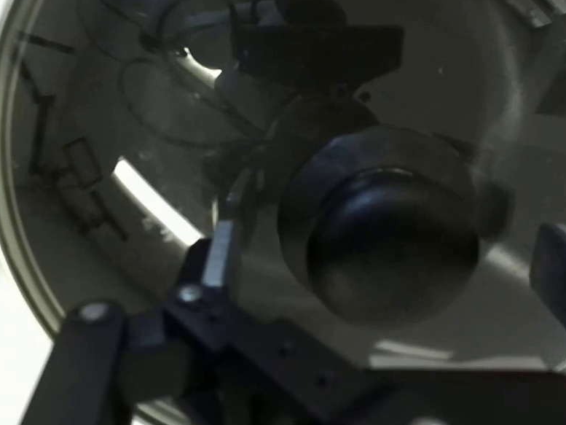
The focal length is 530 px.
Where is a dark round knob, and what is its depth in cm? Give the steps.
Location: (392, 246)
Edge pixels: (308, 244), (477, 250)
Size in pixels = √((477 − 308)² + (250 − 244)²) = 169 px
True size ≈ 4.4 cm
Distance = focal length × true size / size in pixels = 530 × 4.4 / 169 = 13.8 cm
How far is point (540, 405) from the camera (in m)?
0.088
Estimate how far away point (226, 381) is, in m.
0.097
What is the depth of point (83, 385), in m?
0.089
